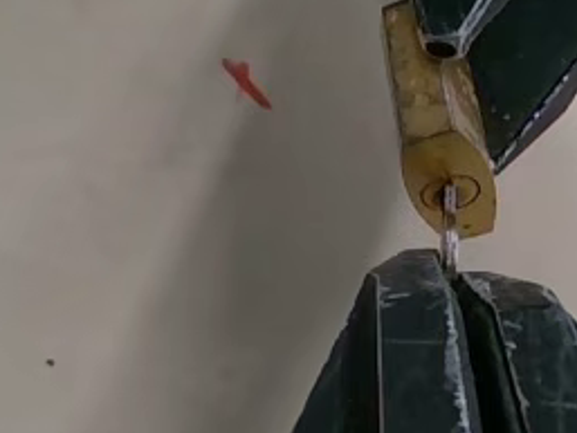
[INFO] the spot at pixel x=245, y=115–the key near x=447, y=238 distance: 113 millimetres
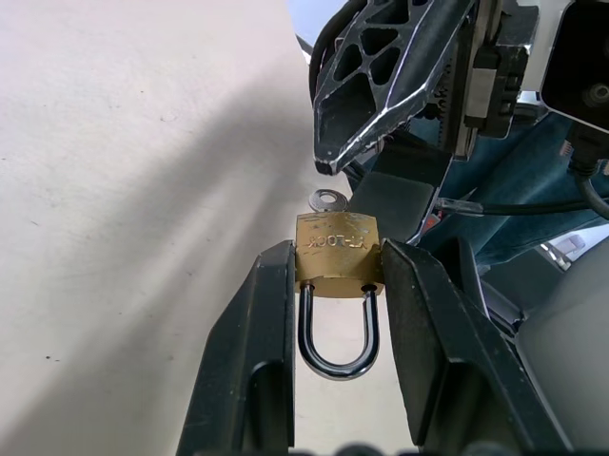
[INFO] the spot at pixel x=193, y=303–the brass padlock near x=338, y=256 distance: 84 millimetres
